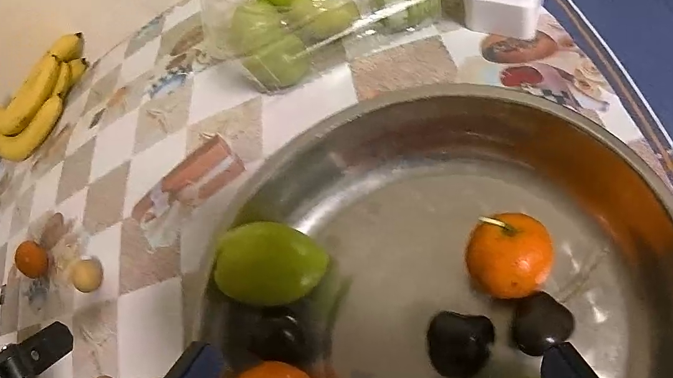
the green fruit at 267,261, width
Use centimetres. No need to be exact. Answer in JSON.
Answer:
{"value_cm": 5}
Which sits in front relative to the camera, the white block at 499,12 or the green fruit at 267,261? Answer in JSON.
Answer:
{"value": "green fruit"}
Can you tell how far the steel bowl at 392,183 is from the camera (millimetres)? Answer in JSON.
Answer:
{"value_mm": 195}
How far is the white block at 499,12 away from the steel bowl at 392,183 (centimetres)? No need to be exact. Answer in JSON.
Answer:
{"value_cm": 14}
